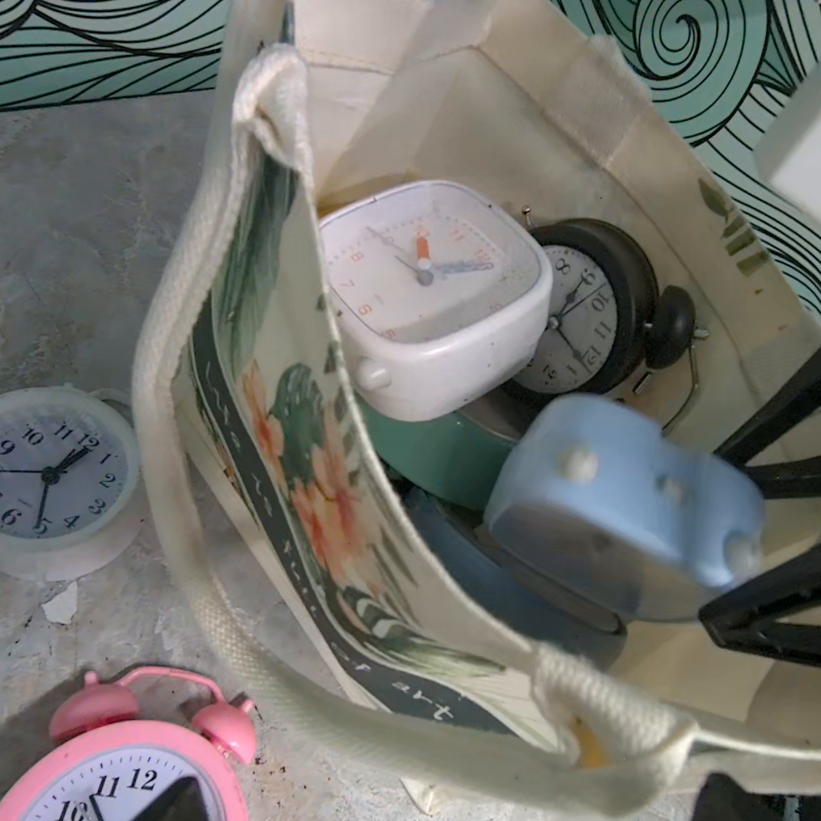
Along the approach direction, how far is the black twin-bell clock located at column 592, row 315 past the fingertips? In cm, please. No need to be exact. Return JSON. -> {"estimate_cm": 21}
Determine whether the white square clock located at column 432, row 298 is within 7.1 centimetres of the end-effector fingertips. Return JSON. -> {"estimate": false}
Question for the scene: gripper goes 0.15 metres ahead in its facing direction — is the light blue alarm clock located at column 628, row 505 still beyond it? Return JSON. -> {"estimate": false}
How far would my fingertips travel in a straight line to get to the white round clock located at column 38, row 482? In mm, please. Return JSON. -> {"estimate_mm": 276}
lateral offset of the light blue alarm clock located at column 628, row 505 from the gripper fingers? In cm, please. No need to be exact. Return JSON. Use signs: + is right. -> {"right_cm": 6}
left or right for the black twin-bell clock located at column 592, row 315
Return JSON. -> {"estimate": "right"}
